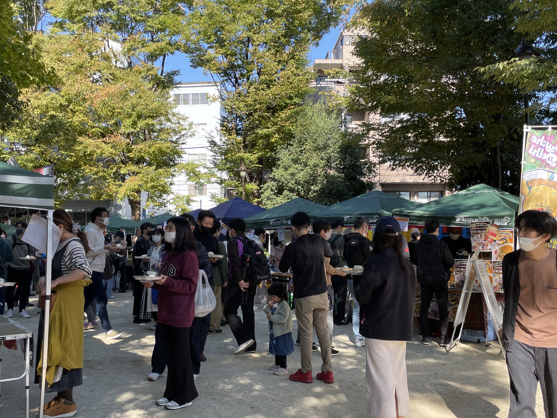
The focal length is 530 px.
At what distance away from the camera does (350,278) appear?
396 inches

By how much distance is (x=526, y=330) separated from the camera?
12.5ft

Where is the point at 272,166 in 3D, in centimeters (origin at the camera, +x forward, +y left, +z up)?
(3052, 37, 241)

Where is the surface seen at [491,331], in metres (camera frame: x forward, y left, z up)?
(8.79, -3.52, -2.03)

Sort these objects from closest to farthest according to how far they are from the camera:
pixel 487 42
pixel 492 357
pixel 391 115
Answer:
pixel 492 357 → pixel 487 42 → pixel 391 115

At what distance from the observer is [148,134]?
2912 centimetres

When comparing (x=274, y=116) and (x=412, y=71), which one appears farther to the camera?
(x=274, y=116)

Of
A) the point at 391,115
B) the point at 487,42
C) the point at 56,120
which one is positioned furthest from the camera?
the point at 56,120

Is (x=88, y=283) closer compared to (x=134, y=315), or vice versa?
(x=88, y=283)

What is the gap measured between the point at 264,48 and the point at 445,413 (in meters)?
24.5

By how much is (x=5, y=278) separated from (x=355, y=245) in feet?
24.4

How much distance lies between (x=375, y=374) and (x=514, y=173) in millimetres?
17874

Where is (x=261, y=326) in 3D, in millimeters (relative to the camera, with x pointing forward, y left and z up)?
(10328, 326, -2285)

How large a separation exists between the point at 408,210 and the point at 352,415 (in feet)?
22.0

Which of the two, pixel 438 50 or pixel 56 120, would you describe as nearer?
pixel 438 50

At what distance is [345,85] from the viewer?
2893 cm

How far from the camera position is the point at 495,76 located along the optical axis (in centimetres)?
1271

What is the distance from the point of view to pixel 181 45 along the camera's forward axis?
28.9m

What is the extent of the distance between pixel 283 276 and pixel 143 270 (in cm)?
425

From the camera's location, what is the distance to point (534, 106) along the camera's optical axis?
1483 cm

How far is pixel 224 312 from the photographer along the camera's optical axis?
7727mm

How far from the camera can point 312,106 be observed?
1148 inches

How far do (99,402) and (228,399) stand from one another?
4.30 feet
